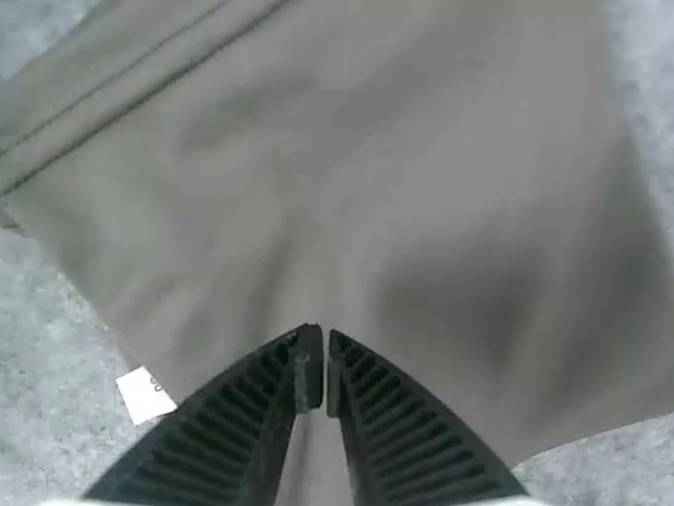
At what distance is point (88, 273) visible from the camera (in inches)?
6.79

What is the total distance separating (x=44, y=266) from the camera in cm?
17.2

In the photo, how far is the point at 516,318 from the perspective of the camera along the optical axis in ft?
0.579

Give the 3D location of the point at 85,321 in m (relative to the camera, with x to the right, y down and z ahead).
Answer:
(-0.080, 0.022, 0.179)

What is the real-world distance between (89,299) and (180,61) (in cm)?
8.0

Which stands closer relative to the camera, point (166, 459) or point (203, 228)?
point (166, 459)

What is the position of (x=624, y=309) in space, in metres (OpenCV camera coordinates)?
(0.094, 0.019, 0.176)

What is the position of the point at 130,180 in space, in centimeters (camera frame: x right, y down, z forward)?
(-5.9, -2.1, 16.1)

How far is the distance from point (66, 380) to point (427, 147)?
0.459ft

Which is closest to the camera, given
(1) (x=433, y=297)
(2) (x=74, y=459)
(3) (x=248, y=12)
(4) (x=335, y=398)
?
(4) (x=335, y=398)

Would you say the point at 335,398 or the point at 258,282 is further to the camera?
the point at 258,282

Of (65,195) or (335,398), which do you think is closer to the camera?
(335,398)

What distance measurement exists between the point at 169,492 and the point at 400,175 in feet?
0.352

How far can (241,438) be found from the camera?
0.094 metres

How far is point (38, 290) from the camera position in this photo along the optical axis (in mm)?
175

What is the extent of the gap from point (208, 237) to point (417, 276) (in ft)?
0.212

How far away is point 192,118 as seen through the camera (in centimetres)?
15.5

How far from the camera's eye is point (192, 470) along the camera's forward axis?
86 mm

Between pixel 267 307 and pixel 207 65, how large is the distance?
74mm

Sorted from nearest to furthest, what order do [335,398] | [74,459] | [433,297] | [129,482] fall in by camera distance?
[129,482] → [335,398] → [433,297] → [74,459]

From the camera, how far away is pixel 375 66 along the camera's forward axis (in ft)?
0.492

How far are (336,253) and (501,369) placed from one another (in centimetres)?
7.0

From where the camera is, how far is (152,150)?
0.158 metres
